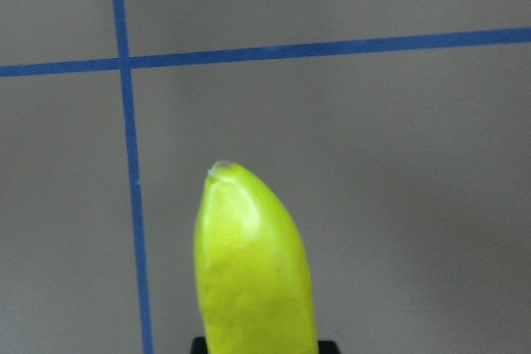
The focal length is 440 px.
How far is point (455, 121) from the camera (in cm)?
31.5
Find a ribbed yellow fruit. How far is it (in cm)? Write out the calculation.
Pixel: (252, 273)
Opposite edges: (195, 265), (305, 253)
Apparent span = sqrt((305 - 195)^2 + (265 - 253)^2) = 111 px
Real span: about 3.1 cm
Distance = focal length * real span / apparent span = 440 * 3.1 / 111 = 12.3 cm
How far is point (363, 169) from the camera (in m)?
0.33
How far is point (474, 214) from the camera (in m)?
0.32
